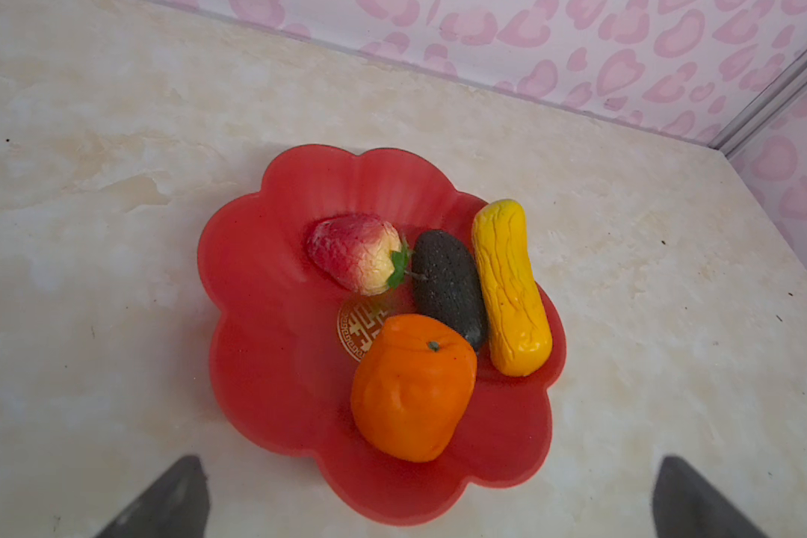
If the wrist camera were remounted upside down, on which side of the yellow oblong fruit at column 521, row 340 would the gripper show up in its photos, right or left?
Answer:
right
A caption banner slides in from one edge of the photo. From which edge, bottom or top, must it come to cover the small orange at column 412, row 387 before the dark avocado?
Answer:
bottom
